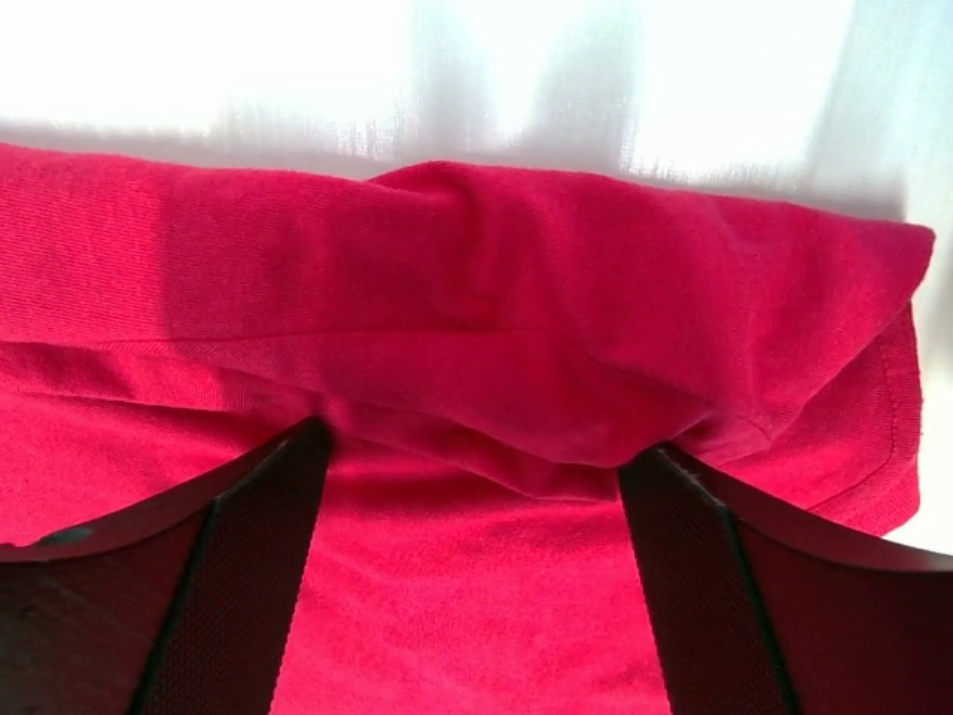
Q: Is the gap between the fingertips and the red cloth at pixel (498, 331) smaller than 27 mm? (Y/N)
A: N.
